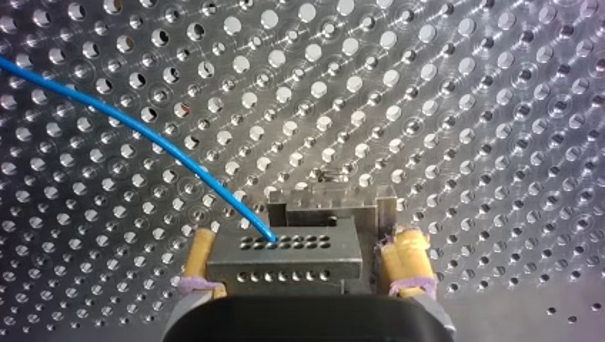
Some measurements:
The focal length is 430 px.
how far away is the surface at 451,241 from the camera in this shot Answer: 0.31 m
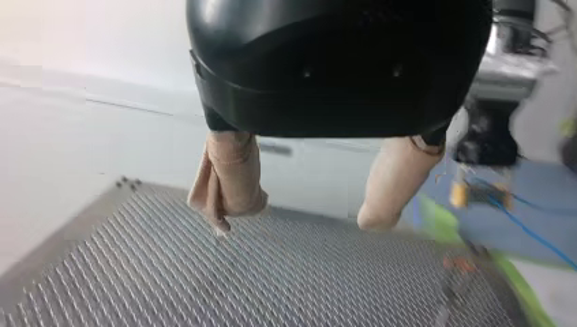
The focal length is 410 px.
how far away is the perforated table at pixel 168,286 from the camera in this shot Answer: 0.62 m
